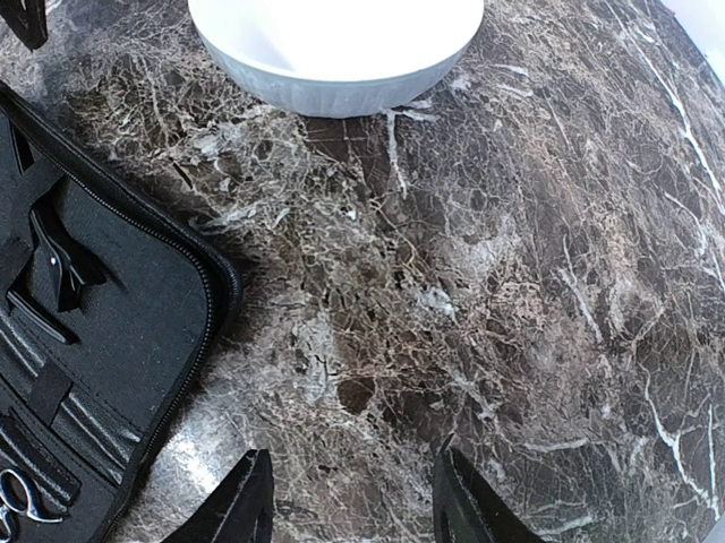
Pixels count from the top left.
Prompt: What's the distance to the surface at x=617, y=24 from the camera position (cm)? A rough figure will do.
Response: about 22 cm

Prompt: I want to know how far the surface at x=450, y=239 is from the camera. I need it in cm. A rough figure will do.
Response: about 18 cm

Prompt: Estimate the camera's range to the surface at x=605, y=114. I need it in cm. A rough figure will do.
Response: about 20 cm

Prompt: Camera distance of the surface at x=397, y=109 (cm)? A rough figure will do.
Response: about 18 cm

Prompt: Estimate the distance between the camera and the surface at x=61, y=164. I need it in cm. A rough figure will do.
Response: about 14 cm

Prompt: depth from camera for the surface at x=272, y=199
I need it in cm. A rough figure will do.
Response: about 17 cm

